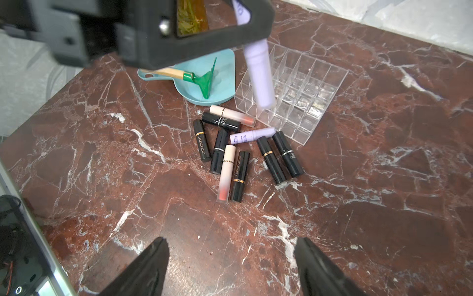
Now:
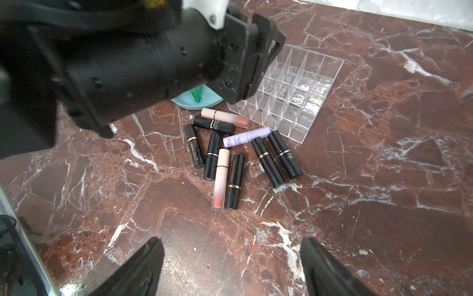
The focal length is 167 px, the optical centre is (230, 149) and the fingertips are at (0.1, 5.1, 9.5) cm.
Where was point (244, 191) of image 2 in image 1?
[247, 186]
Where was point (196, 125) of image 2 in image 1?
[204, 121]
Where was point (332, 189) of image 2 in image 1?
[329, 189]
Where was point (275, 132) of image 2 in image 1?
[279, 133]
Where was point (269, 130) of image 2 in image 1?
[274, 130]
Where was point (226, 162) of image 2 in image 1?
[232, 157]
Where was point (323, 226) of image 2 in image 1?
[319, 221]
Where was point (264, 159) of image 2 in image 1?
[269, 157]
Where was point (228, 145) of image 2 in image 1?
[235, 142]
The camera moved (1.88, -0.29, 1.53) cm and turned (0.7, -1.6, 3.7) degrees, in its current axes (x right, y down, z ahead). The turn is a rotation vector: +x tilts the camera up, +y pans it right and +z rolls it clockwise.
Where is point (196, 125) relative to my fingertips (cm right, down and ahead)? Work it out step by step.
Same point in image 1: (204, 121)
Lens distortion: small
With the camera's turn undone = (204, 121) rotated by (-0.7, 1.6, -3.7) degrees = (207, 125)
Disparity in x = 207 − 196 = 11 px
Pixels from centre = 207 − 230 = -23 px
Depth = (focal length × move right − pixels from centre × move ahead) ÷ disparity = (167 × 1.88 − (-23) × 1.53) ÷ 11 = (313.96 − (-35.19)) ÷ 11 = 349.15 ÷ 11 = 31.7 cm
Right of the camera ≈ -6.6 cm
Down from the camera ≈ -4.1 cm
Offset = (right, down, depth) − fingertips = (-6.6, -4.1, 31.7) − (0.1, 5.1, 9.5) = (-6.7, -9.2, 22.2) cm
If I closed now, would that point be between the fingertips? no
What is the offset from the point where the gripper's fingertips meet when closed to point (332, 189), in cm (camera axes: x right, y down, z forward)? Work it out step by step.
Same point in image 1: (329, 189)
Lens distortion: small
With the camera's turn undone = (329, 189) rotated by (-0.7, 1.6, -3.7) degrees = (338, 185)
Disparity in x = 338 − 332 = 6 px, too small to triangulate
Depth ≈ 24.0 cm
Right of the camera ≈ 14.7 cm
Down from the camera ≈ 5.4 cm
Offset = (right, down, depth) − fingertips = (14.7, 5.4, 24.0) − (0.1, 5.1, 9.5) = (14.6, 0.3, 14.5) cm
If I closed now, would that point be between the fingertips? no
